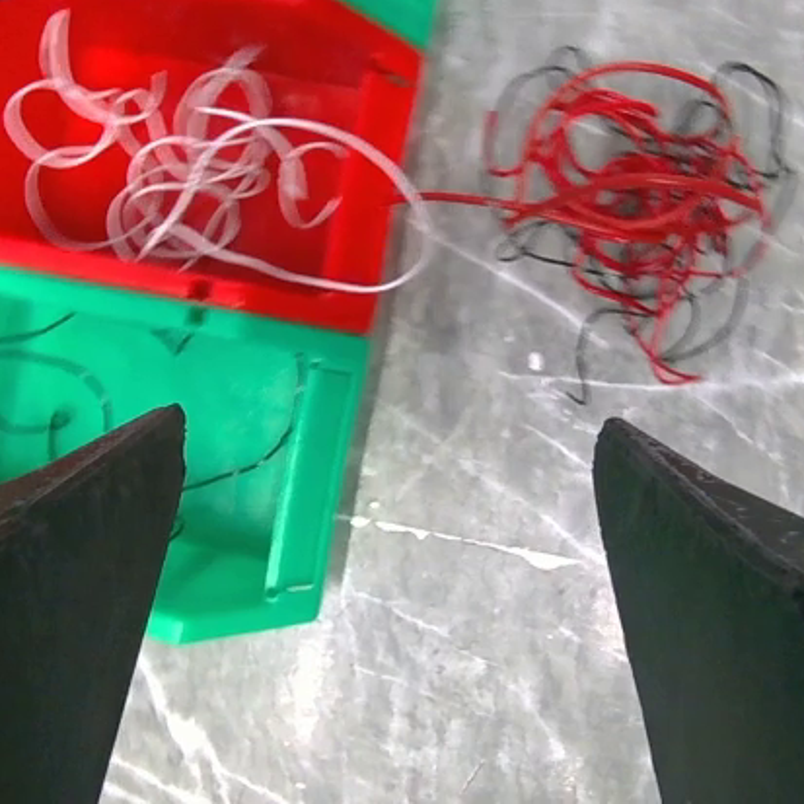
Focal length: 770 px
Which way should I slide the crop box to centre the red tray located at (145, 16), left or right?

left

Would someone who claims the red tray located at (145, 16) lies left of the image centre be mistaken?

no

